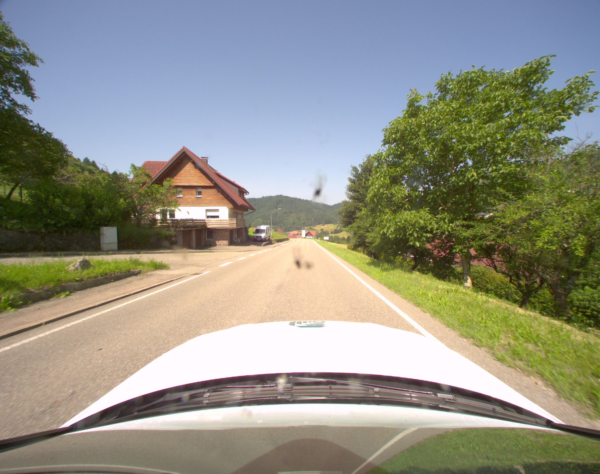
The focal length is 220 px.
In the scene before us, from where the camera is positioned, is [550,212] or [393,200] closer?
[550,212]

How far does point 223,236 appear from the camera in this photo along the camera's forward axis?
28570 millimetres

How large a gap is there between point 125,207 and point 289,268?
1367 centimetres

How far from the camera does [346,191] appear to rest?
2587cm

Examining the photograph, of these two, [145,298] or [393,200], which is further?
[393,200]

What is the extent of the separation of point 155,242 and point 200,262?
7609mm

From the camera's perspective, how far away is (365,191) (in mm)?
22965

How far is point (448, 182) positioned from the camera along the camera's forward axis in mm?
9279

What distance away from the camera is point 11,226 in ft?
32.5

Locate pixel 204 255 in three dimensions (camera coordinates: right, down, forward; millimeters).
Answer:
(-6919, 1373, 15597)

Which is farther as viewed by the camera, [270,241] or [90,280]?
[270,241]

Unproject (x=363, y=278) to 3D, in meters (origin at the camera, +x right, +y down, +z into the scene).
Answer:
(2.12, 1.49, 7.98)

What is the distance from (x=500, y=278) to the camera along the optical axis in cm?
2167

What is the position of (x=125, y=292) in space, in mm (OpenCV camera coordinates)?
(-4887, 1526, 6142)

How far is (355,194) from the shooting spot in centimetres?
2266

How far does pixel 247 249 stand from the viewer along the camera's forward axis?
2553cm

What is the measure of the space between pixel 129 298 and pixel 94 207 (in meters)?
11.0

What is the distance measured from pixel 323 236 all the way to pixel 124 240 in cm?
5171

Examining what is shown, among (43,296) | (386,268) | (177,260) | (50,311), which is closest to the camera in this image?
(50,311)

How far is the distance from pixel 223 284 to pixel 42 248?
35.4ft

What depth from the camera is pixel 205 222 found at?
27059 mm

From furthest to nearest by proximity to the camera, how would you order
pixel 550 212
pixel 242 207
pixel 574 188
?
pixel 242 207, pixel 574 188, pixel 550 212

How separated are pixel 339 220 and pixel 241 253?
12.6m
